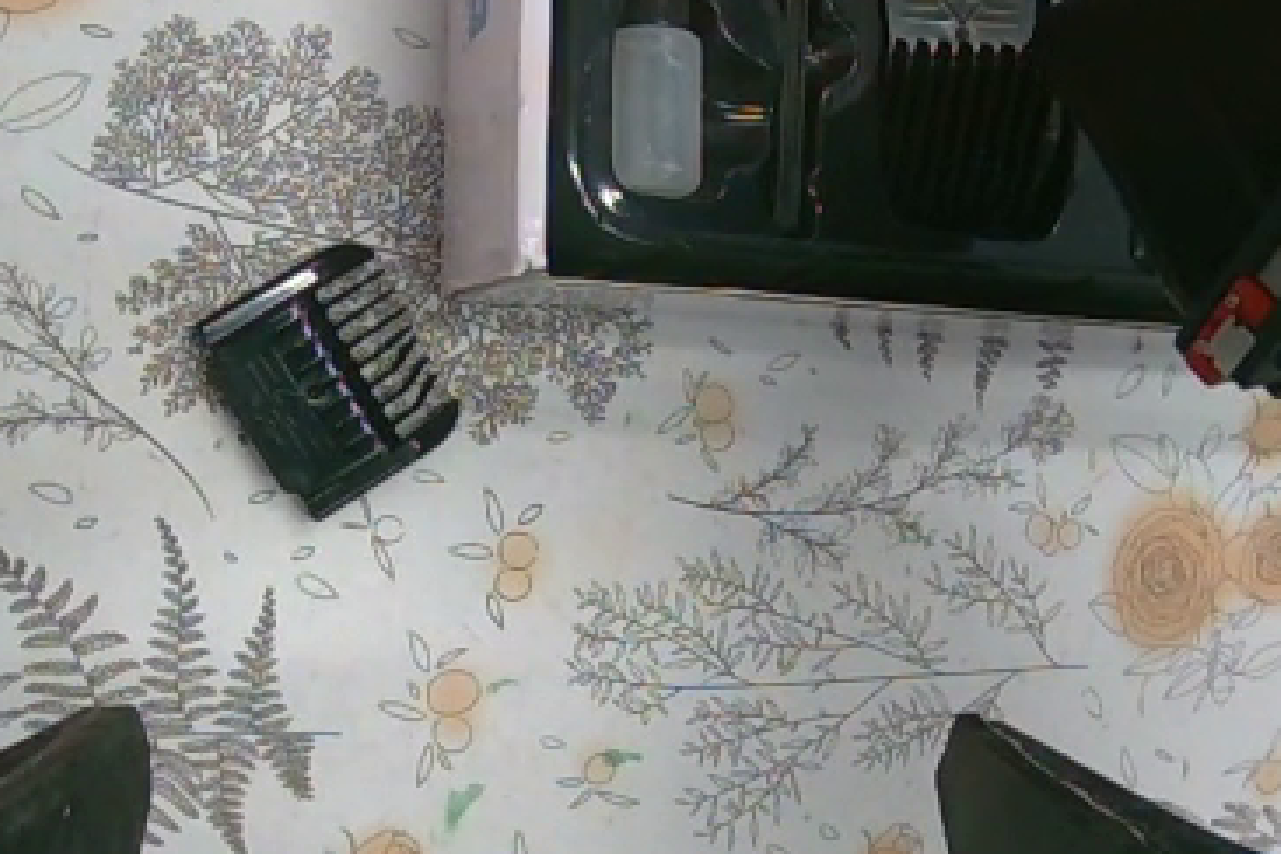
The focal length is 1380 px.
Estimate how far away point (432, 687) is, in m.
0.32
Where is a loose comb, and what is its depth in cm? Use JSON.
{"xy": [330, 376], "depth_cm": 29.5}
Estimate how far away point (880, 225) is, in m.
0.29
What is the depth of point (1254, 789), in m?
0.41
